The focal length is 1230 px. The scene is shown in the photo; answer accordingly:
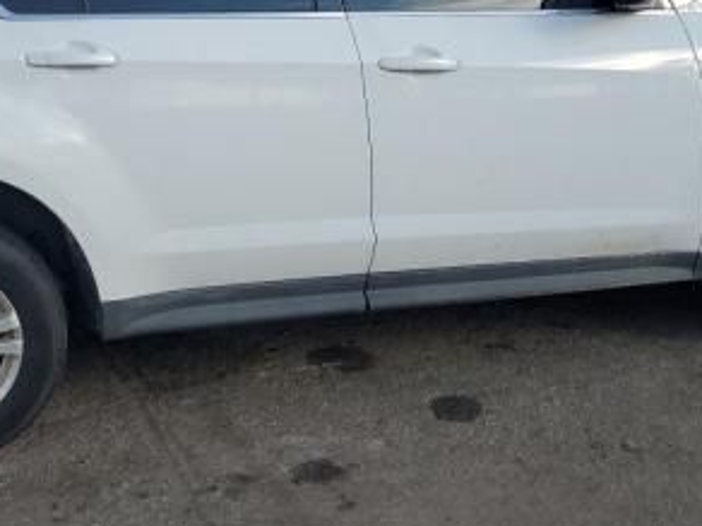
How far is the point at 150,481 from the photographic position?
3.60 metres

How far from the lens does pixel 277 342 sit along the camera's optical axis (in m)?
4.65

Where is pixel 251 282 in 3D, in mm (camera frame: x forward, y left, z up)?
(3841, 313, -59)

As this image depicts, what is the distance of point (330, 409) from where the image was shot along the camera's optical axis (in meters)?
4.06

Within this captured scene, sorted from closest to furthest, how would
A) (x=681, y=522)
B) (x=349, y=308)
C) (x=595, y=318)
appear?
(x=681, y=522), (x=349, y=308), (x=595, y=318)

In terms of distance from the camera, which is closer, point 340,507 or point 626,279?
point 340,507

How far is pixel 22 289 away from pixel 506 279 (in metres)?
1.57

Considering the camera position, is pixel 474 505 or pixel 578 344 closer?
pixel 474 505

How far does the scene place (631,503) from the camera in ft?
11.3

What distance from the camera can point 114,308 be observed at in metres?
3.75

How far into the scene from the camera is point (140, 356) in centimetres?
454

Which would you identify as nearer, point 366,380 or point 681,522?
point 681,522

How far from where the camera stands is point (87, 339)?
4.70 meters

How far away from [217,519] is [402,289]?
102 centimetres

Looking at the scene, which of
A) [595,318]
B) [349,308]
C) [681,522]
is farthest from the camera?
[595,318]

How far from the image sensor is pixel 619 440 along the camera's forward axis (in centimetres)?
383

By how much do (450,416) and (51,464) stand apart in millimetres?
1263

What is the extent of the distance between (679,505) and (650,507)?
8 cm

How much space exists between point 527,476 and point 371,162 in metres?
1.05

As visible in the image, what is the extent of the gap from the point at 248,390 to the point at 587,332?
1344 millimetres

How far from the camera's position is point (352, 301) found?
13.0 ft

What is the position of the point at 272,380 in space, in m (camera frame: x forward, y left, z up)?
(4.31, 0.27, -0.41)

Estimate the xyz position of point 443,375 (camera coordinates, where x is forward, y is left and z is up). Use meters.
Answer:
(4.32, -0.32, -0.39)
